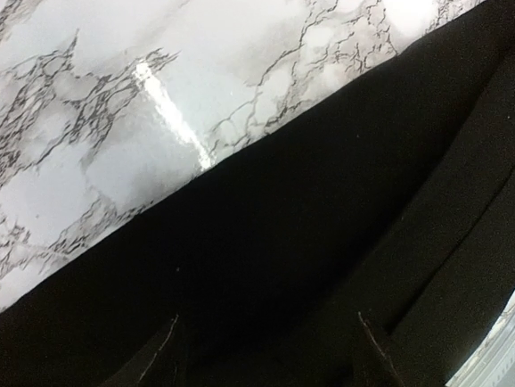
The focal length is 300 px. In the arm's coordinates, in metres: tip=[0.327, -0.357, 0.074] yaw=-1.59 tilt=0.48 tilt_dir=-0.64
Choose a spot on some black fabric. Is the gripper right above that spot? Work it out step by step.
Black fabric: at (248, 248)
Going straight down, the gripper lands at: (236, 277)
Gap right in the picture ≈ 0.007 m
Gap up in the picture ≈ 0.015 m
Picture right, in the arm's axes = (cos(yaw), sin(yaw)) = (cos(-1.59), sin(-1.59)) = (-0.019, -1.000)
Picture up, in the arm's axes = (-sin(yaw), cos(yaw)) = (1.000, -0.019)
Move = gap right × picture right + gap up × picture up = 0.007 × (-0.019, -1.000) + 0.015 × (1.000, -0.019) = (0.015, -0.007) m
New position = tip + move = (0.327, -0.357) + (0.015, -0.007) = (0.342, -0.364) m
Length of the move = √(0.015² + (-0.007)²) = 0.017 m
Lined up (within 0.02 m)? 0.017 < 0.02, so yes
